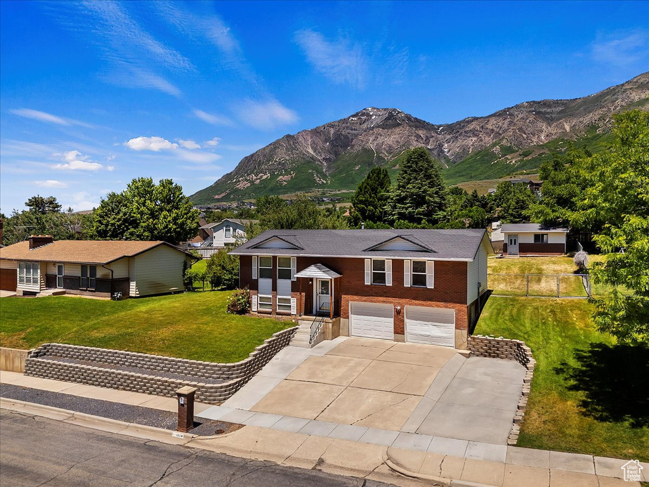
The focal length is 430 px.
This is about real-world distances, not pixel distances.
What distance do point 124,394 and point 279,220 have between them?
2792 cm

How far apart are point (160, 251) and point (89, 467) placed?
86.0 ft

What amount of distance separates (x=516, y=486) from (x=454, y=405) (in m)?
5.52

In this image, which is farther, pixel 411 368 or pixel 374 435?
pixel 411 368

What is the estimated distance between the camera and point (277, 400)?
59.0 feet

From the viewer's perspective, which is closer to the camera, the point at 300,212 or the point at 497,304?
the point at 497,304

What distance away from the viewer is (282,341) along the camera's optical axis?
77.5ft

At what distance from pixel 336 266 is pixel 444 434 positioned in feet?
43.6

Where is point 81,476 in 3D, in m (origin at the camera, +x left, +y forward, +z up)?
(6.97, 12.30, -6.68)

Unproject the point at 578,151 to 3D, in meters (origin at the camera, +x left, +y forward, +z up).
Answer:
(-27.84, 47.06, 10.12)

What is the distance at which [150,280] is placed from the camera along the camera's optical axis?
3650 centimetres

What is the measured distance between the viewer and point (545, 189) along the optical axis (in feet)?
158

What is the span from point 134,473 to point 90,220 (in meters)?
71.6

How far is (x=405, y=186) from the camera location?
65.8 metres

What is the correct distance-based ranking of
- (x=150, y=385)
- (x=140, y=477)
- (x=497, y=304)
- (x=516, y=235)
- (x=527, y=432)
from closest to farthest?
(x=140, y=477)
(x=527, y=432)
(x=150, y=385)
(x=497, y=304)
(x=516, y=235)

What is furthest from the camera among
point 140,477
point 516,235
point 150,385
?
point 516,235

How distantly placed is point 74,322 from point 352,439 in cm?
2171

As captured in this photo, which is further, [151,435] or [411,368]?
[411,368]

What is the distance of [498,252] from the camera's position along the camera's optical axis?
53188mm

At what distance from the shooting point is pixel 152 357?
21.1m

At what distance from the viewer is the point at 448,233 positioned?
27.1 m

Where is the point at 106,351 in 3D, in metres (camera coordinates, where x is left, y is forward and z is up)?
(11.31, 22.28, -5.61)

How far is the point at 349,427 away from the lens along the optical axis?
50.9ft
